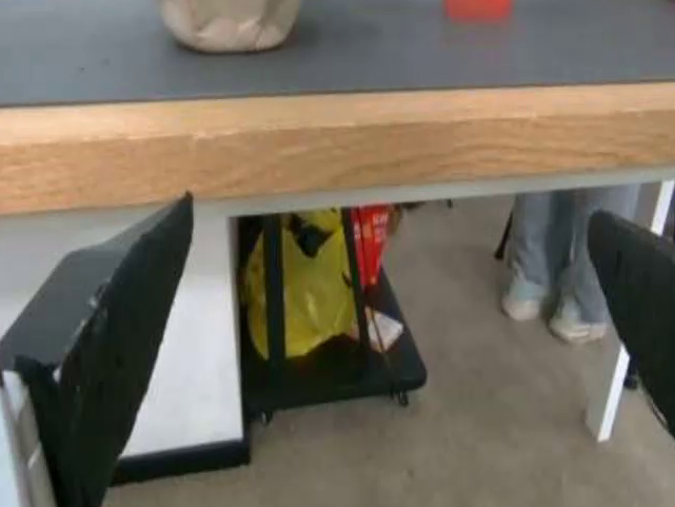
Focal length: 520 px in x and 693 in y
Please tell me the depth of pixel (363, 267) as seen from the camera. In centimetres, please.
121.8 cm
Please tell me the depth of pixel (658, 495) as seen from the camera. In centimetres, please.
101.6 cm
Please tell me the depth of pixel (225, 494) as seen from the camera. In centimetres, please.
103.0 cm
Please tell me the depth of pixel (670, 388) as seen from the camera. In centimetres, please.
9.7 cm
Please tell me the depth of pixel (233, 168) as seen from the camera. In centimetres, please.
20.5 cm
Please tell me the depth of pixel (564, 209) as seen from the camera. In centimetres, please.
134.1 cm
